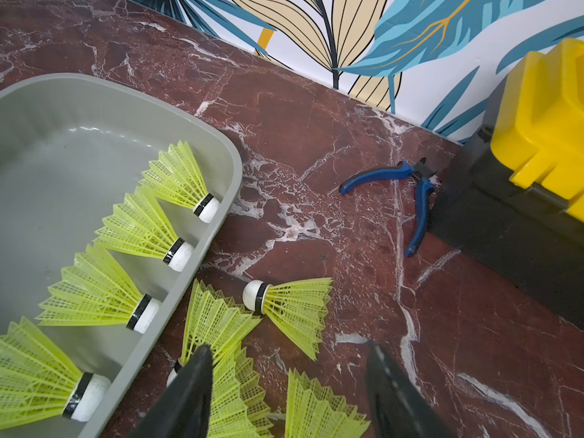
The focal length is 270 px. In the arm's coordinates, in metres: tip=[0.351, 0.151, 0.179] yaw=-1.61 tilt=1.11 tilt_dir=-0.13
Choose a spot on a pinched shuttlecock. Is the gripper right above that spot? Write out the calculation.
Pinched shuttlecock: at (293, 302)
Going straight down, the gripper lands at: (254, 393)
Offset right in the picture: about 0.024 m
Offset up in the picture: about 0.057 m
Picture right, in the arm's axes = (cos(yaw), sin(yaw)) = (cos(-1.61), sin(-1.61)) = (-0.039, -0.999)
Picture up, in the arm's axes = (-sin(yaw), cos(yaw)) = (0.999, -0.039)
Move = offset right * picture right + offset up * picture up = 0.024 * (-0.039, -0.999) + 0.057 * (0.999, -0.039) = (0.056, -0.026) m
Goal = tip + move = (0.351, 0.151) + (0.056, -0.026) = (0.407, 0.125) m
Length of the move = sqrt(0.056^2 + (-0.026)^2) = 0.062 m
Lined up (within 0.02 m)? 0.062 >= 0.02, so no
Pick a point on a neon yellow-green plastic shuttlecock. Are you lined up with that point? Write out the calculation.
Neon yellow-green plastic shuttlecock: at (95, 297)
Going straight down, the gripper lands at: (254, 393)
Offset right in the picture: about -0.128 m
Offset up in the picture: about 0.052 m
Picture right, in the arm's axes = (cos(yaw), sin(yaw)) = (cos(-1.61), sin(-1.61)) = (-0.039, -0.999)
Picture up, in the arm's axes = (-sin(yaw), cos(yaw)) = (0.999, -0.039)
Move = offset right * picture right + offset up * picture up = -0.128 * (-0.039, -0.999) + 0.052 * (0.999, -0.039) = (0.057, 0.126) m
Goal = tip + move = (0.351, 0.151) + (0.057, 0.126) = (0.408, 0.277) m
Length of the move = sqrt(0.057^2 + 0.126^2) = 0.138 m
Lined up (within 0.02 m)? 0.138 >= 0.02, so no
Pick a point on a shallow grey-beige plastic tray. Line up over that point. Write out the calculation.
Shallow grey-beige plastic tray: at (22, 171)
Going straight down, the gripper lands at: (254, 393)
Offset right in the picture: about -0.264 m
Offset up in the picture: about 0.181 m
Picture right, in the arm's axes = (cos(yaw), sin(yaw)) = (cos(-1.61), sin(-1.61)) = (-0.039, -0.999)
Picture up, in the arm's axes = (-sin(yaw), cos(yaw)) = (0.999, -0.039)
Move = offset right * picture right + offset up * picture up = -0.264 * (-0.039, -0.999) + 0.181 * (0.999, -0.039) = (0.191, 0.257) m
Goal = tip + move = (0.351, 0.151) + (0.191, 0.257) = (0.542, 0.408) m
Length of the move = sqrt(0.191^2 + 0.257^2) = 0.320 m
Already lined up (within 0.02 m)? 0.320 >= 0.02, so no
